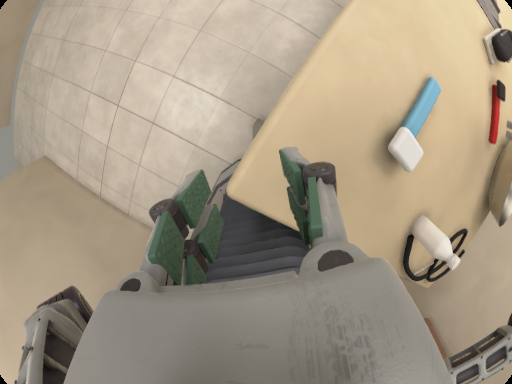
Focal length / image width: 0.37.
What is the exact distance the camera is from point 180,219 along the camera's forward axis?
0.095m

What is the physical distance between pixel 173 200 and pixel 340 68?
0.299 metres

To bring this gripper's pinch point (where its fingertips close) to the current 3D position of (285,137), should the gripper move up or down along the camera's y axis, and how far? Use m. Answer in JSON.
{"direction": "up", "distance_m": 0.091}

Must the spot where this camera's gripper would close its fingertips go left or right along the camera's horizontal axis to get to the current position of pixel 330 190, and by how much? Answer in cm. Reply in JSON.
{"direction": "right", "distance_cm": 3.6}

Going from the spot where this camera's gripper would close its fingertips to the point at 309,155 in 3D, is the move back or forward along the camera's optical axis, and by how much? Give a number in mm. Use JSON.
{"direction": "forward", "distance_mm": 170}

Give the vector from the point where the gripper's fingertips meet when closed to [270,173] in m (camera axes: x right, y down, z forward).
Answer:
(0.029, -0.036, 0.184)

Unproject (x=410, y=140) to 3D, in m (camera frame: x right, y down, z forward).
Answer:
(0.260, -0.087, 0.236)

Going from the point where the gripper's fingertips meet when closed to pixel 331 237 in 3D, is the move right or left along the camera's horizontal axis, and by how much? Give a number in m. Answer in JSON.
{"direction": "right", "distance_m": 0.027}

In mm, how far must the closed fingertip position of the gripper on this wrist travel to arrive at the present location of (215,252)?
42

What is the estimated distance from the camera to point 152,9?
61.6cm

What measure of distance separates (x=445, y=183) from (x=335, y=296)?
57.7 centimetres

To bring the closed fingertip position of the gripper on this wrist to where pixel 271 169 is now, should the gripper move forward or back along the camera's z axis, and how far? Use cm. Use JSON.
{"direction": "forward", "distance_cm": 18.0}

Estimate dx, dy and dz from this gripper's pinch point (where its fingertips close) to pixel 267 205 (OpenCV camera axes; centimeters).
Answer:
(2.6, 1.9, 21.1)

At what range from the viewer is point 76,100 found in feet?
2.657

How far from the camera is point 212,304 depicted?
33 mm

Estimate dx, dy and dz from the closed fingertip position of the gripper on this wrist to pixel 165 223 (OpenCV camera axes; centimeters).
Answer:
(-3.5, 0.8, -5.2)

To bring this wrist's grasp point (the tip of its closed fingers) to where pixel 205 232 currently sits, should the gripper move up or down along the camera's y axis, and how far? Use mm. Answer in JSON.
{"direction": "down", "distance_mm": 20}

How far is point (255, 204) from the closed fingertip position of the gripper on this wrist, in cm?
21.1

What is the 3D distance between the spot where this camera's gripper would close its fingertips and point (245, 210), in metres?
0.519

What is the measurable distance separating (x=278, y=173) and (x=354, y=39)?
269mm
